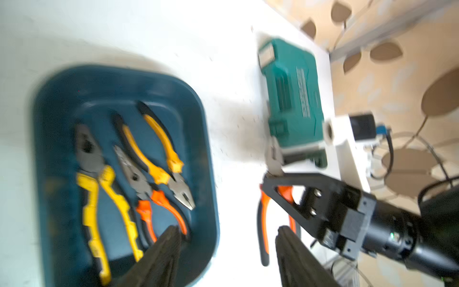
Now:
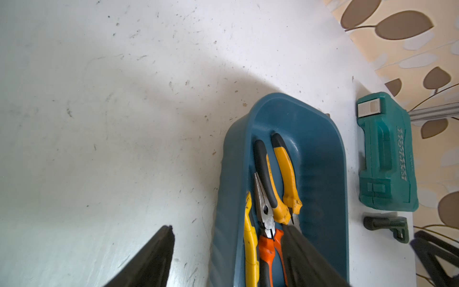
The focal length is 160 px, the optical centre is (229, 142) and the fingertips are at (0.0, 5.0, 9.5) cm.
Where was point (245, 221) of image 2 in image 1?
[107, 191]
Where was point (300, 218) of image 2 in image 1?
[185, 174]
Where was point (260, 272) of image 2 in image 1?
[140, 229]
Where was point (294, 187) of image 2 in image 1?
[169, 149]
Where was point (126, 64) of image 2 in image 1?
out of view
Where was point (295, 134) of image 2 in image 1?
[167, 99]
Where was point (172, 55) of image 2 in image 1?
out of view
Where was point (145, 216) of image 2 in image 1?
out of view
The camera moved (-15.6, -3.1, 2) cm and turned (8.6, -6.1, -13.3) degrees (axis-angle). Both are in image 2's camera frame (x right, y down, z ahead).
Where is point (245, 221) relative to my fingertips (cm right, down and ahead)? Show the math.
Same point in image 1: (107, 191)
Lens distortion: small
Corrected for the turn = (107, 191) rotated by (-8.6, 6.1, 13.3) degrees = (117, 186)
Disparity in x = 117 − 245 = -128 px
Pixels from centre = 117 − 229 = -112 px
Depth = (focal length × move right − pixels from centre × move ahead) / disparity = (160 × (-15.6) − (-112) × 2) / (-128) = (-2496 − (-224)) / (-128) = -2272 / (-128) = 17.8 cm
Right of the camera ≈ 1.9 cm
Down from the camera ≈ 8.2 cm
Offset = (right, down, depth) − fingertips = (1.9, 8.2, 17.8) − (0.0, 5.0, 9.5) = (1.9, 3.2, 8.3) cm
Between the fingers? no
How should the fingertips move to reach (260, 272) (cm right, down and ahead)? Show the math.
Same point in image 1: (140, 229)
Lens distortion: small
Corrected for the turn = (140, 229) rotated by (-8.6, 6.1, 13.3) degrees = (134, 234)
Disparity in x = 134 − 260 = -126 px
Pixels from centre = 134 − 229 = -95 px
Depth = (focal length × move right − pixels from centre × move ahead) / disparity = (160 × (-15.6) − (-95) × 2) / (-126) = (-2496 − (-190)) / (-126) = -2306 / (-126) = 18.3 cm
Right of the camera ≈ 3.6 cm
Down from the camera ≈ 13.9 cm
Offset = (right, down, depth) − fingertips = (3.6, 13.9, 18.3) − (0.0, 5.0, 9.5) = (3.6, 8.9, 8.8) cm
Between the fingers? no
